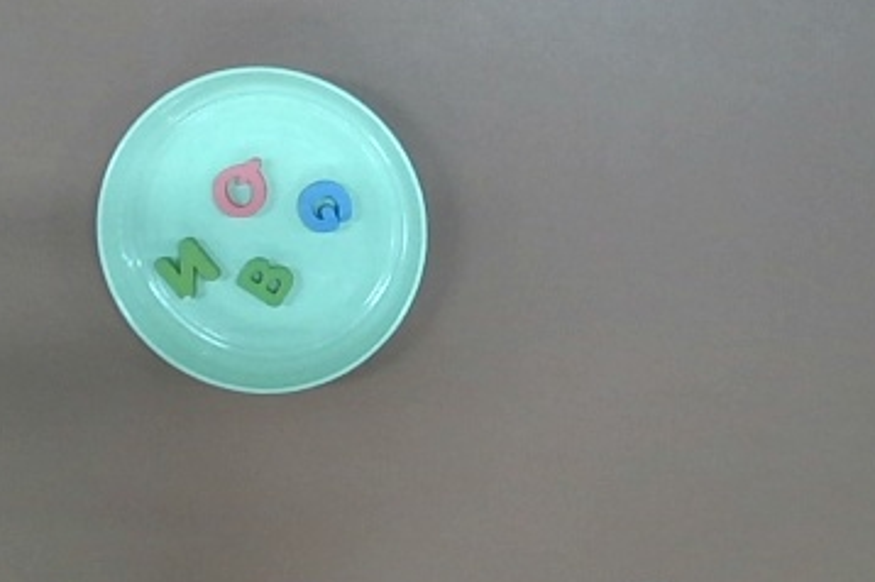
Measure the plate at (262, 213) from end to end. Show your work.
Physical size ≈ 19.7 cm
Opposite edges: (98, 229), (426, 229)
Size in the image = 426 − 98 = 328 px
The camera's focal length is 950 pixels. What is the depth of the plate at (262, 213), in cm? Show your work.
Distance from the camera = focal length × physical size ÷ size in the image = 950 × 19.7 ÷ 328 = 57.1 cm
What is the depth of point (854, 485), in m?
0.62
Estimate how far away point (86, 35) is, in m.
0.57
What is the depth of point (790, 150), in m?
0.58
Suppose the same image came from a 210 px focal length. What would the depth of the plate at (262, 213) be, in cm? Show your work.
Distance from the camera = focal length × physical size ÷ size in the image = 210 × 19.7 ÷ 328 = 12.6 cm
